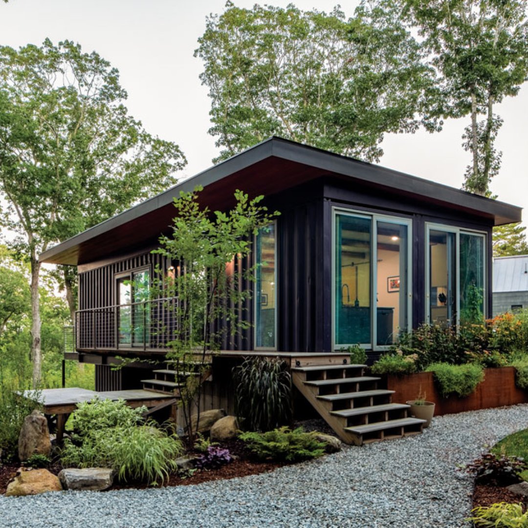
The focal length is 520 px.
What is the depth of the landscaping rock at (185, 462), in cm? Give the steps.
Opposite edges: (174, 462), (195, 458)
True size ≈ 18.3 cm
Apparent size = √((195 − 174)² + (462 − 458)²) = 21 px
Depth = focal length × true size ÷ apparent size = 520 × 18.3 ÷ 21 = 453.1 cm
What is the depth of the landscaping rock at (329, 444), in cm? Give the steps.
Opposite edges: (319, 432), (335, 452)
True size ≈ 22.9 cm
Apparent size = √((335 − 319)² + (452 − 432)²) = 26 px
Depth = focal length × true size ÷ apparent size = 520 × 22.9 ÷ 26 = 458.0 cm
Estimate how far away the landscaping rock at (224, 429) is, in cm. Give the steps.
Opposite edges: (210, 429), (239, 429)
True size ≈ 30.4 cm
Apparent size = 239 − 210 = 29 px
Depth = focal length × true size ÷ apparent size = 520 × 30.4 ÷ 29 = 545.1 cm
